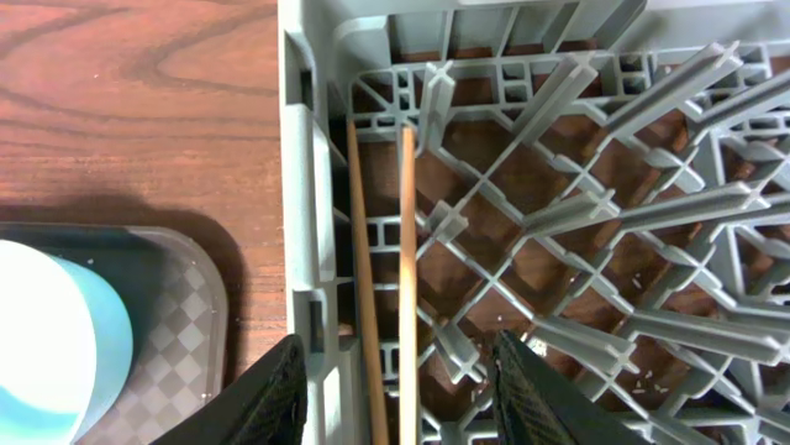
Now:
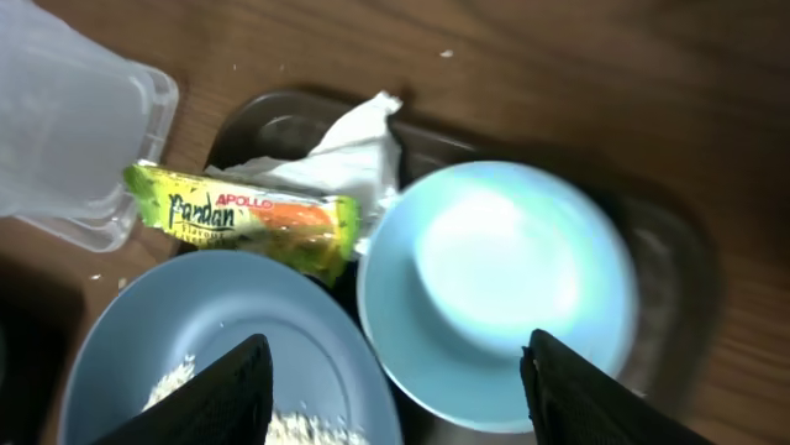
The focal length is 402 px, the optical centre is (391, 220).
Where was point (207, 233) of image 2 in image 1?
out of view
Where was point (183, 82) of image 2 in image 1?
out of view
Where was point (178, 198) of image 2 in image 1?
out of view
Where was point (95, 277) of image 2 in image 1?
out of view
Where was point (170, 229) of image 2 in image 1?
out of view
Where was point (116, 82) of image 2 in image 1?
out of view
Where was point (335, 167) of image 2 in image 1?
out of view
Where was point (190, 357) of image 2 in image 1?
out of view
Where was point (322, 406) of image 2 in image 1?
out of view
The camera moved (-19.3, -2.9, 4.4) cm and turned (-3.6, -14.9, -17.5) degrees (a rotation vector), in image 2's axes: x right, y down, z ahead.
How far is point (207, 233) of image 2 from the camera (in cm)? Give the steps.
Same point in image 1: out of view, so can't triangulate
Estimated depth ≈ 23.6 cm
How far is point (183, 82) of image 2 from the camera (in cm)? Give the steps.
Same point in image 1: out of view, so can't triangulate
Estimated depth ≈ 30.4 cm
